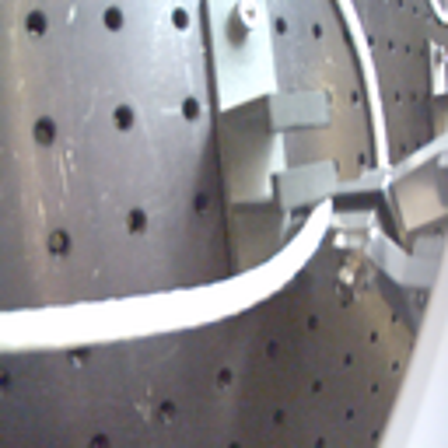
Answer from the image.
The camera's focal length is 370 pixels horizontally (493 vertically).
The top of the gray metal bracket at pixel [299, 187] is 0.028 metres above the table.
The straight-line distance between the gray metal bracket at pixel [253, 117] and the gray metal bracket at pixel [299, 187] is 0.021 metres.
